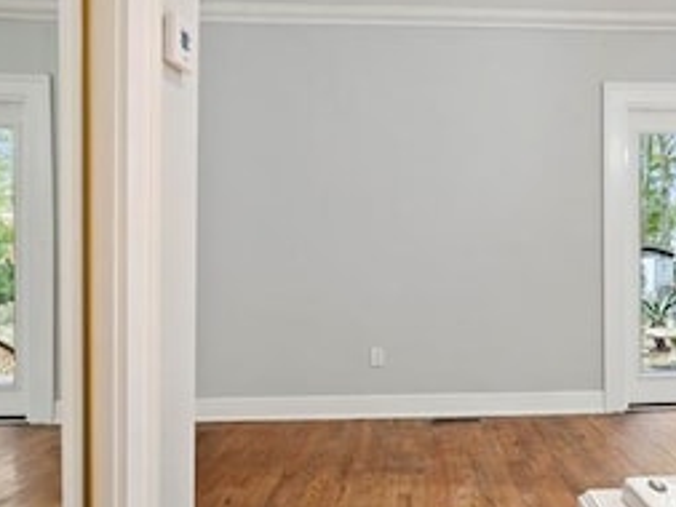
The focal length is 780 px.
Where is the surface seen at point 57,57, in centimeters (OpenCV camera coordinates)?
(-41, -31, 135)

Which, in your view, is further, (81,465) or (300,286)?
(300,286)

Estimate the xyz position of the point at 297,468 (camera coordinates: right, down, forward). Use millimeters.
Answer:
(-147, 992, 3718)

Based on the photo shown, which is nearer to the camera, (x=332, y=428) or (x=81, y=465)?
(x=81, y=465)

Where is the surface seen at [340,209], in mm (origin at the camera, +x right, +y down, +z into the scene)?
(57, -259, 4692)

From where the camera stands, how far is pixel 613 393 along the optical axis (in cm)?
441

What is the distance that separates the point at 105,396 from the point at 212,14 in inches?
145

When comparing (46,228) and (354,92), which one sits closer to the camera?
(46,228)

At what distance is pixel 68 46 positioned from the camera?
137 cm

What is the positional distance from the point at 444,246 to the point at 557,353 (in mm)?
933

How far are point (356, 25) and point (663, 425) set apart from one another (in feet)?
9.60

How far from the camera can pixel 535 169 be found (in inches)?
178

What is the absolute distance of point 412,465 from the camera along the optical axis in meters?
3.63

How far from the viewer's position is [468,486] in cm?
323

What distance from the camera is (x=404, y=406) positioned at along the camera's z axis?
4.62 meters

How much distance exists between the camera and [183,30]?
5.60 feet

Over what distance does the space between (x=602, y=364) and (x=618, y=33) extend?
6.62ft

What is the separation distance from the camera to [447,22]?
459cm

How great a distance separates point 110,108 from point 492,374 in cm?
354

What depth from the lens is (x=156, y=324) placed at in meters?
1.53

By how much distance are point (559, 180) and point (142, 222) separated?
348 centimetres
